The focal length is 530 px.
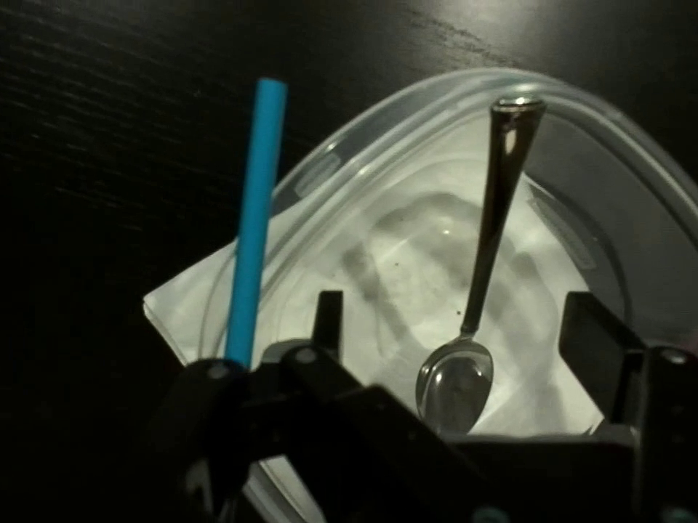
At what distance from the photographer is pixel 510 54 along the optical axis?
0.230 metres

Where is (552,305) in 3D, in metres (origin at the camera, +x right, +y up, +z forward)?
(0.093, -0.020, 0.244)

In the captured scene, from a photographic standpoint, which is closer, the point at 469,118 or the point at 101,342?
the point at 469,118

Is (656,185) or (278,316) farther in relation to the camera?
(278,316)

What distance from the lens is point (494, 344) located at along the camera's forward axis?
243mm

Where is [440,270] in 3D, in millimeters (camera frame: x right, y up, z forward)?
(40, -4, 236)

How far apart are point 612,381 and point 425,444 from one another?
0.072 m

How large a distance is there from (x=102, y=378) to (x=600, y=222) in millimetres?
226

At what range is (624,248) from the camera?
0.791 feet

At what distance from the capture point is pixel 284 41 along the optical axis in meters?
0.218

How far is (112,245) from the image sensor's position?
22.0cm

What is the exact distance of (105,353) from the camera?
22.5 cm

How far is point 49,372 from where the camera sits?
22.4cm

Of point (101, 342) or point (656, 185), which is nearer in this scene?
point (656, 185)

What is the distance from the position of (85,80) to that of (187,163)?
0.049 m

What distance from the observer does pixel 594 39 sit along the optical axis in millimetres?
234

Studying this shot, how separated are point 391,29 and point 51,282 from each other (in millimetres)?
175

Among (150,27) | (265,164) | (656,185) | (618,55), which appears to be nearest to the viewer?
(265,164)

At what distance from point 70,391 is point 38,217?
0.074 metres

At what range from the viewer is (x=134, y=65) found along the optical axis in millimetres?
212

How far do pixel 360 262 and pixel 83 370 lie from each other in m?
0.125

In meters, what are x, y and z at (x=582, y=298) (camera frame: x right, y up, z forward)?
(0.068, -0.011, 0.154)

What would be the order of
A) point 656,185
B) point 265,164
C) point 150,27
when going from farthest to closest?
point 150,27, point 656,185, point 265,164
